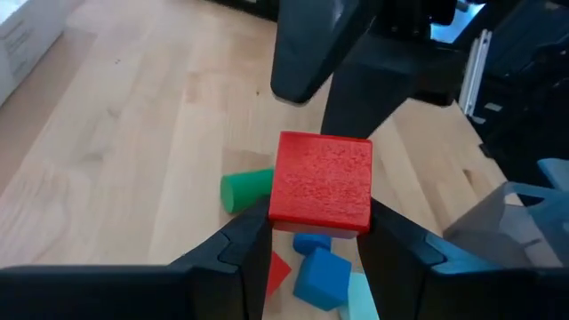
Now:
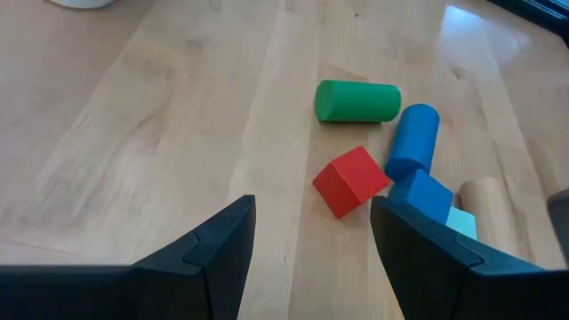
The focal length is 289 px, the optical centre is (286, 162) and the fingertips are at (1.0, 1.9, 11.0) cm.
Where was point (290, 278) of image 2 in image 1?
out of view
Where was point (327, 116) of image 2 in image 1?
[231, 209]
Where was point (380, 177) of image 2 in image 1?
[282, 267]
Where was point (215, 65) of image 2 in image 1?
[116, 176]
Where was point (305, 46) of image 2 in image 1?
[208, 136]
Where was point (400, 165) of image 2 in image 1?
[304, 244]
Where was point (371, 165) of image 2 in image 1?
[275, 259]
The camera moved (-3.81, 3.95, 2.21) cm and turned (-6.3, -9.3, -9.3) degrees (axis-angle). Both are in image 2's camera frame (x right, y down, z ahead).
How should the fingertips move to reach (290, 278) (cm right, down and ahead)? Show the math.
In image 1: out of view, so can't triangulate
Depth by eye ≈ 16.0 cm
Right of the camera = (x - centre x) * depth / focal length = (290 - 286) * 16.0 / 289 = 0.2 cm
Down from the camera = (y - centre y) * depth / focal length = (278 - 162) * 16.0 / 289 = 6.4 cm
From the fingertips = (right, down, depth) - fingertips = (0.2, 6.4, 16.0) - (1.0, 1.9, 11.0) = (-0.8, 4.5, 5.0) cm
Between the fingers? no
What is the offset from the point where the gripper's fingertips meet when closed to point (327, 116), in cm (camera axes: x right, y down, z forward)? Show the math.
In image 1: (231, 209)
Lens distortion: small
Corrected for the turn = (231, 209) rotated by (6.3, 9.3, 9.3) degrees = (275, 171)
Parallax in y = 171 - 116 = 55 px
Pixels from centre = 171 - 162 = 9 px
Depth = (focal length * move down - pixels from centre * move ahead) / parallax = (289 * 3.95 - 9 * 2.21) / 55 = (1141.55 - 19.89) / 55 = 1121.66 / 55 = 20.4 cm
Right of the camera = (x - centre x) * depth / focal length = (327 - 286) * 20.4 / 289 = 2.9 cm
Down from the camera = (y - centre y) * depth / focal length = (116 - 162) * 20.4 / 289 = -3.2 cm
From the fingertips = (right, down, depth) - fingertips = (2.9, -3.2, 20.4) - (1.0, 1.9, 11.0) = (1.9, -5.1, 9.4) cm
Between the fingers? no
